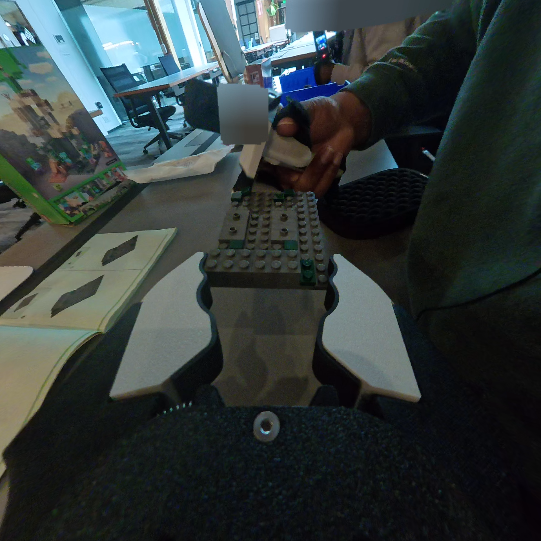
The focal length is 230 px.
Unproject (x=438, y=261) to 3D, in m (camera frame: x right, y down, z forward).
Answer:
(0.138, -0.008, 0.187)

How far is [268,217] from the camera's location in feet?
0.503

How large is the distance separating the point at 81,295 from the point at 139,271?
77 millimetres

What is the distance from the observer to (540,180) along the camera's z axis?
0.421 ft

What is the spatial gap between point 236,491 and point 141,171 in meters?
0.650

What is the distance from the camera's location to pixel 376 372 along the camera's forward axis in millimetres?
64

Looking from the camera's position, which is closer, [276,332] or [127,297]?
[276,332]

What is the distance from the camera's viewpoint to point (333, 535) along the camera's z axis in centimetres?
3.6

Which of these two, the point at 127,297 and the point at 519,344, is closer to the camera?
the point at 519,344

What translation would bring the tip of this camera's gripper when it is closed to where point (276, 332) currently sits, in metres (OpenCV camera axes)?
(0.007, 0.071, 0.086)

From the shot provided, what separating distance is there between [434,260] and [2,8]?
666.1cm

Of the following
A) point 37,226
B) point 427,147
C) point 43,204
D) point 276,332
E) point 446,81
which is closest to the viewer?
point 276,332

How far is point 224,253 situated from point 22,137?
552mm

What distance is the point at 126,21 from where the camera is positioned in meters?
4.561

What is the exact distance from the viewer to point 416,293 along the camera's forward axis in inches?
8.16

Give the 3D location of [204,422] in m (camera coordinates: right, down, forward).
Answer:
(-0.014, 0.033, 0.050)

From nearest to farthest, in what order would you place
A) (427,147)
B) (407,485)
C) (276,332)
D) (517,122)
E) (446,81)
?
(407,485) < (517,122) < (276,332) < (446,81) < (427,147)

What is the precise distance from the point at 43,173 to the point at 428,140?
1120mm

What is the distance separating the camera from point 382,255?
277mm

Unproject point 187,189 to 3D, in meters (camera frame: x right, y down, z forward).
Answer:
(-0.188, -0.184, 0.515)

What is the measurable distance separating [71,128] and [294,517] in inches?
26.72

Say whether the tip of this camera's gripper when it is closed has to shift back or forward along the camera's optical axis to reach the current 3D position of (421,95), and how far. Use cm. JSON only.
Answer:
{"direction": "forward", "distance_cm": 14.1}

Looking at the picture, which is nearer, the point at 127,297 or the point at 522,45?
the point at 522,45

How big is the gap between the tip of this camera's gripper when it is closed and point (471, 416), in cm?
11.1

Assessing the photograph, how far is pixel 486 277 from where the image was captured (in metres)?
0.144

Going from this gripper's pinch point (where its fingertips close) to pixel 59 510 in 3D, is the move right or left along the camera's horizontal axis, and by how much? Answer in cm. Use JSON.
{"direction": "left", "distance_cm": 3.4}

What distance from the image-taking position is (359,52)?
0.827 meters
